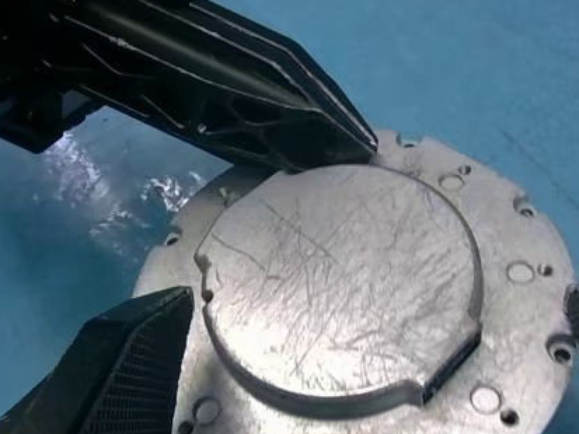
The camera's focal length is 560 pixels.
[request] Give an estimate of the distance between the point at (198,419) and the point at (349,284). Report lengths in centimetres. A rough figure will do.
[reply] Close to 4 centimetres.
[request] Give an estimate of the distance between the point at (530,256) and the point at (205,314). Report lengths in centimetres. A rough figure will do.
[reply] Close to 7 centimetres.
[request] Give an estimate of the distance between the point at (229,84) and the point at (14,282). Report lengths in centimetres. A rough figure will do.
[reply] Close to 11 centimetres.
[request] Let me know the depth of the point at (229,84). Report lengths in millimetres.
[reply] Around 121 millimetres.
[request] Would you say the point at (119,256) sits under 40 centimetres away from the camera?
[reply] Yes.
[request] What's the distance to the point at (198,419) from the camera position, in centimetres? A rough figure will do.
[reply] Depth: 11 centimetres.
